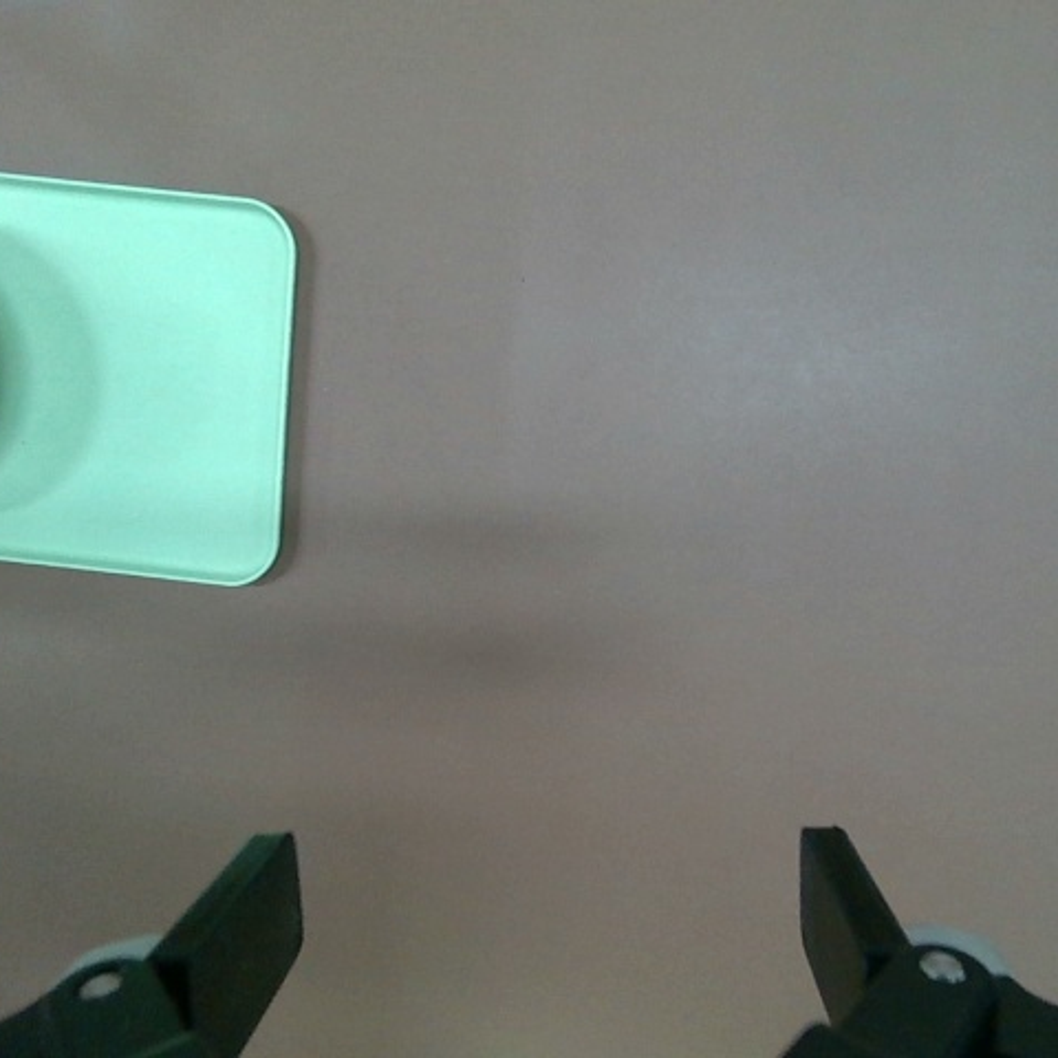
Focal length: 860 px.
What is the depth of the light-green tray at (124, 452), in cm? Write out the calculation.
True span ≈ 26.7 cm
Opposite edges: (66, 565), (105, 186)
Span in the image = √((105 - 66)² + (565 - 186)²) = 381 px
Depth = focal length × true span / span in the image = 860 × 26.7 / 381 = 60.3 cm
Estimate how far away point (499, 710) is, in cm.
61.6
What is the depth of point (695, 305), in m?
0.575
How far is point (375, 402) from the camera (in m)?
0.591
